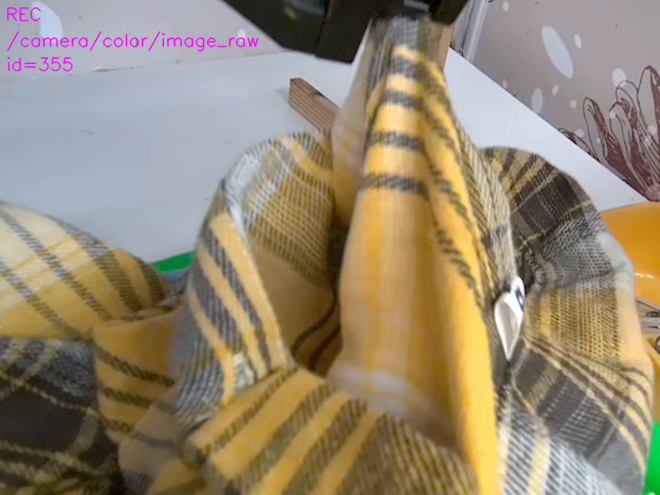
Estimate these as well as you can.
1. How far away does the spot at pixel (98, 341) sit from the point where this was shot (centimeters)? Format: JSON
{"estimate_cm": 18.6}
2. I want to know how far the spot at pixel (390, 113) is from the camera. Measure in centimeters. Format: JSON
{"estimate_cm": 11.1}
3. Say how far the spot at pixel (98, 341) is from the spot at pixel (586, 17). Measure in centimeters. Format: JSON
{"estimate_cm": 62.8}
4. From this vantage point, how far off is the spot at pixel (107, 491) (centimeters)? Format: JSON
{"estimate_cm": 17.3}
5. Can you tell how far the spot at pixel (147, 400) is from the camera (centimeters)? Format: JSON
{"estimate_cm": 17.7}
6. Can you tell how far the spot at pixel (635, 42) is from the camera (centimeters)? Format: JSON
{"estimate_cm": 57.0}
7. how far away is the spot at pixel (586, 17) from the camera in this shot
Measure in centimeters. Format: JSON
{"estimate_cm": 61.4}
